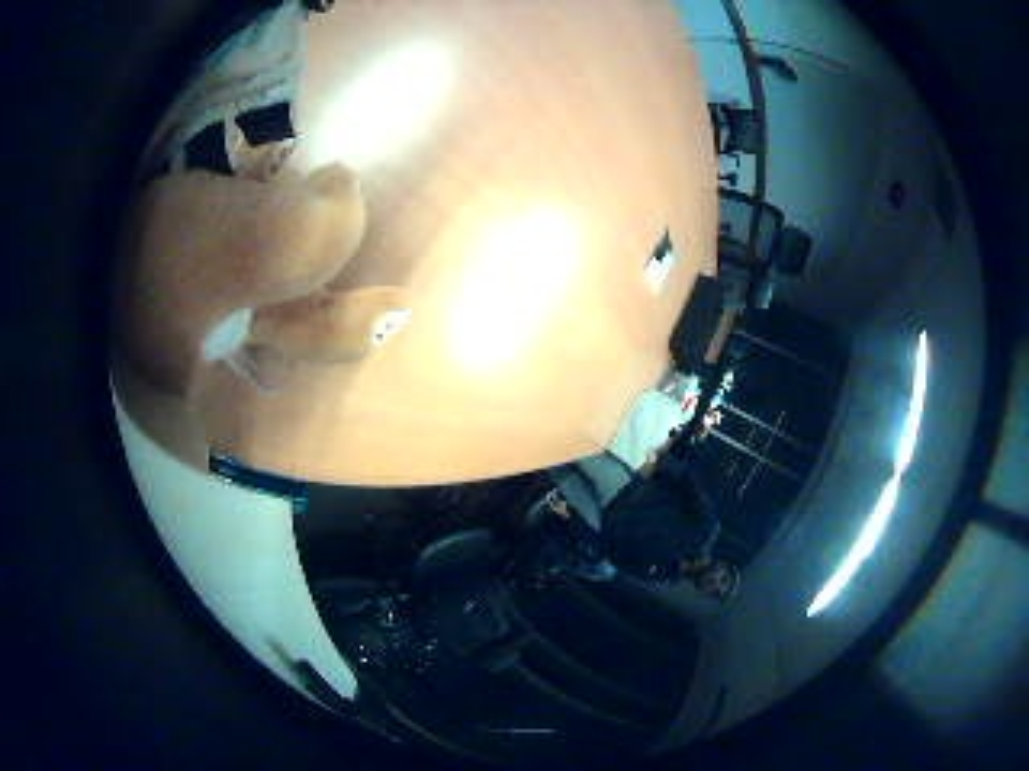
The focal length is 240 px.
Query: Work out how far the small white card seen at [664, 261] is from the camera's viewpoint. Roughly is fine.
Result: 27 inches
